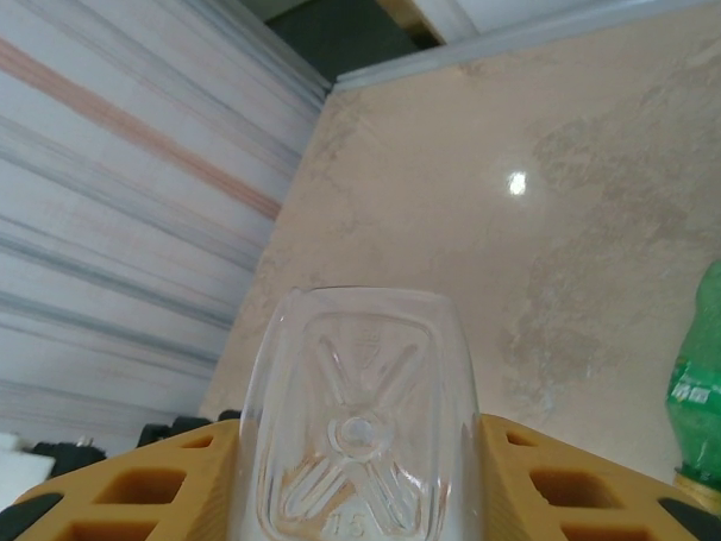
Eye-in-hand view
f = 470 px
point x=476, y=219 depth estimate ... 52.6 cm
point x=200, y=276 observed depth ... 80.9 cm
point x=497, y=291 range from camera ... 47.3 cm
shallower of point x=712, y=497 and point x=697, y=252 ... point x=712, y=497
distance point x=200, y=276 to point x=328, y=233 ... 26.2 cm
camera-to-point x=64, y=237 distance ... 66.6 cm
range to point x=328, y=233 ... 70.2 cm
